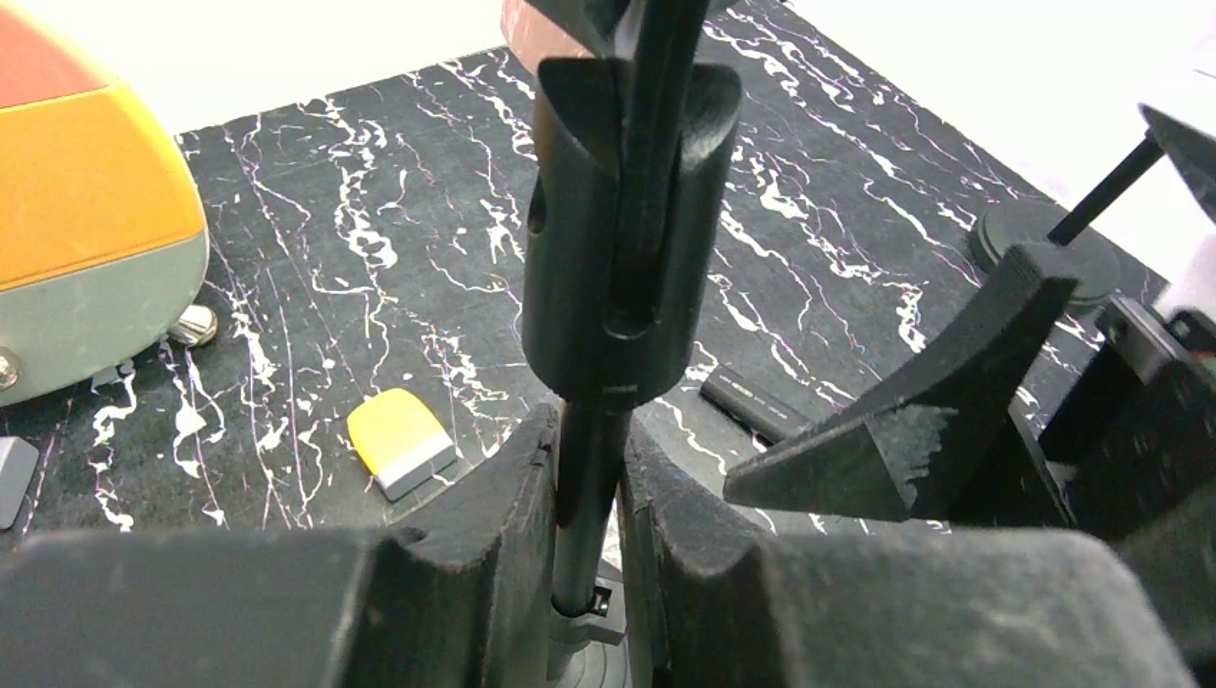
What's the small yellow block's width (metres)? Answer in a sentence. From the image, the width of the small yellow block is estimated at 0.043 m.
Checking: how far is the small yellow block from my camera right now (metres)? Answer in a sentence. The small yellow block has a depth from the camera of 0.333 m.
